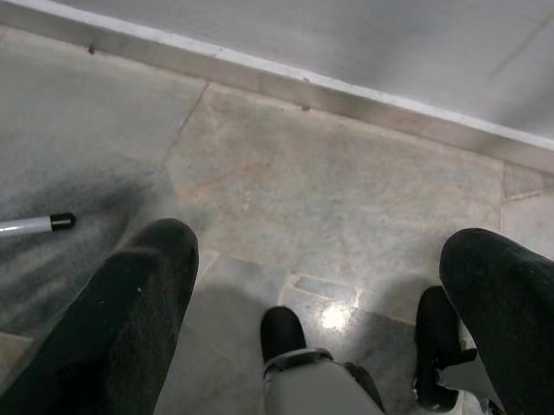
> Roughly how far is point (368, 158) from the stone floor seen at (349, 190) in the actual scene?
6.9 cm
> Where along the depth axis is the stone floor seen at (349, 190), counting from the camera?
69.4 cm
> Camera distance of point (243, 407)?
62.3 cm
